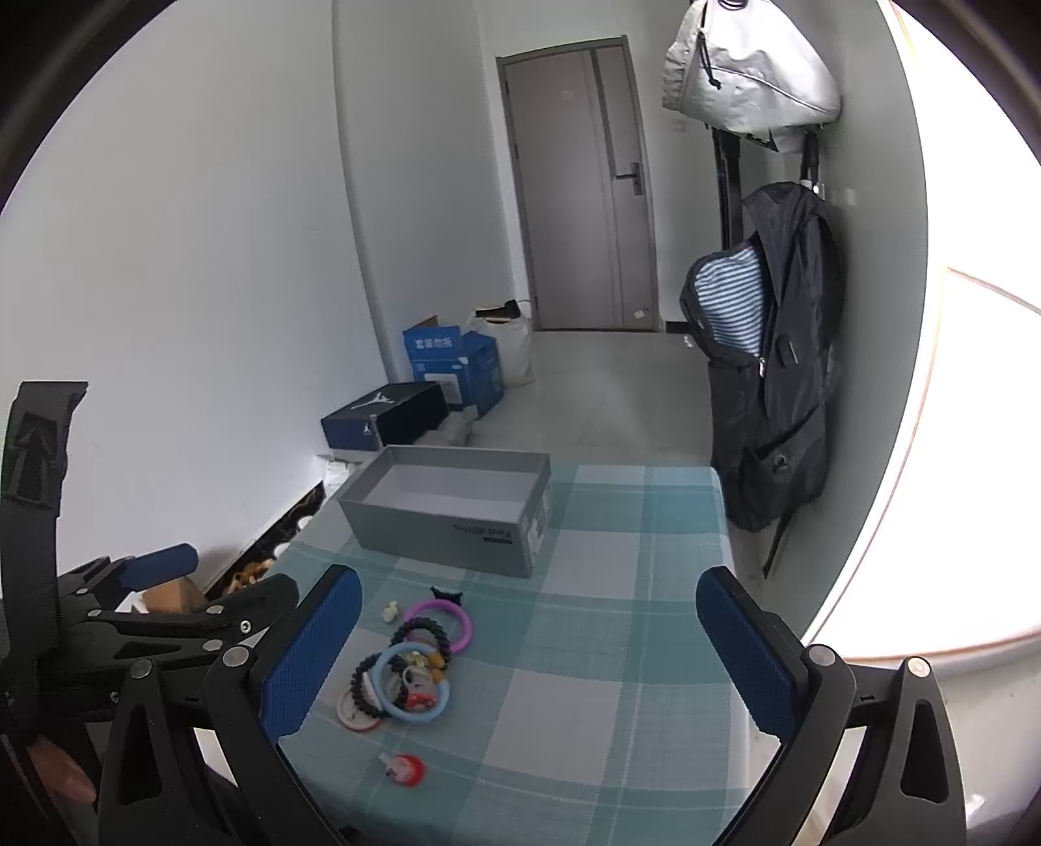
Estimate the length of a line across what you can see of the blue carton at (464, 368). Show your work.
Real span ≈ 34.9 cm
Edge pixels: (415, 377), (499, 362)
Span in pixels = √((499 - 415)² + (377 - 362)²) = 85 px
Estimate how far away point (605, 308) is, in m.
2.44
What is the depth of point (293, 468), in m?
1.07
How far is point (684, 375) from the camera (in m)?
1.74
